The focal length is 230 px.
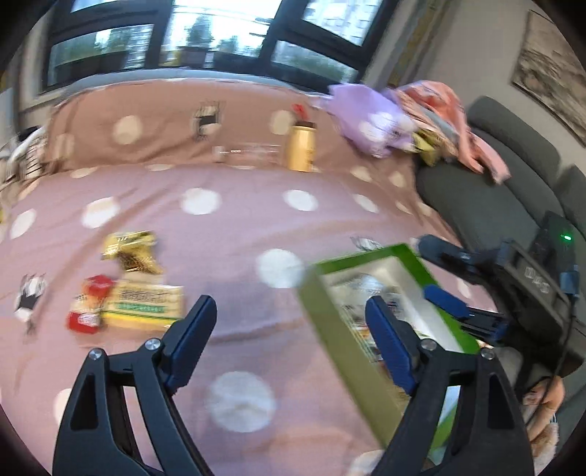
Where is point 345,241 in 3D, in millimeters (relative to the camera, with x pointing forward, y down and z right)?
(410, 4, 97)

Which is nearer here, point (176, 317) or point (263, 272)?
point (176, 317)

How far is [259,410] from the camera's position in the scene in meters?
0.176

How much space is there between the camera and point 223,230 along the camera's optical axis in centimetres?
33.6

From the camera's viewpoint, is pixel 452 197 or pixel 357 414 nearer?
pixel 357 414

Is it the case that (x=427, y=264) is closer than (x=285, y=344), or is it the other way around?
(x=285, y=344)

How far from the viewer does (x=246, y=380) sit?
197 millimetres

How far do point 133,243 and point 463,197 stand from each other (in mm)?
944

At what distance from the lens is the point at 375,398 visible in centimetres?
17.6

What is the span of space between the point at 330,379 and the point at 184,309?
18.8cm

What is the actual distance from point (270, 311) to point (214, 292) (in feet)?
0.243

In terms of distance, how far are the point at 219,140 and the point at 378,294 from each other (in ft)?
1.535

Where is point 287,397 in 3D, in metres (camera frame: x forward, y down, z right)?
(0.195, 0.166, -0.007)

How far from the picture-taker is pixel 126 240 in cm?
21.6

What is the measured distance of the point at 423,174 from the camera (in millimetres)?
777

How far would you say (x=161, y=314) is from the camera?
0.202 m

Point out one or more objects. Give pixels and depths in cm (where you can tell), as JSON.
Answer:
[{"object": "cover", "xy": [234, 227], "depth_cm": 34.8}, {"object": "yellow-green packet", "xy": [147, 306], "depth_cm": 20.1}, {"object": "green box", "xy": [341, 330], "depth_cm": 21.9}, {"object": "yellow bottle", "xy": [301, 148], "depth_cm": 54.0}, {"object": "clear bottle", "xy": [245, 152]}, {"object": "gold packet", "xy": [134, 251], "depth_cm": 22.0}]

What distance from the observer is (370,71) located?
1075 millimetres
